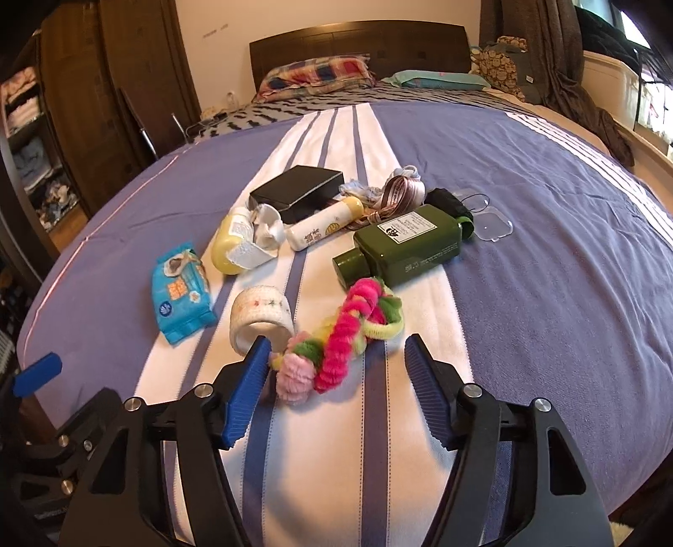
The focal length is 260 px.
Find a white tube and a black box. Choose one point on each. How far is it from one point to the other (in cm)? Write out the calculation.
White tube: at (324, 223), depth ≈ 19.7 cm
Black box: at (297, 192), depth ≈ 22.7 cm
Gap across the image ≈ 4.5 cm
Depth gap = 22.7 - 19.7 = 3.0 cm
Straight-line distance = √(gap across the image² + depth gap²) = √(4.5² + 3.0²) = 5.4 cm
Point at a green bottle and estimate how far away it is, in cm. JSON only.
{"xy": [406, 246], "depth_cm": 14.4}
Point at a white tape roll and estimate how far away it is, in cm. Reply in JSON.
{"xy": [261, 322], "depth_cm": 12.0}
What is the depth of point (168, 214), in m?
0.313
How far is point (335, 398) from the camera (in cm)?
11.0
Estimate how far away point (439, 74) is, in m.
1.006
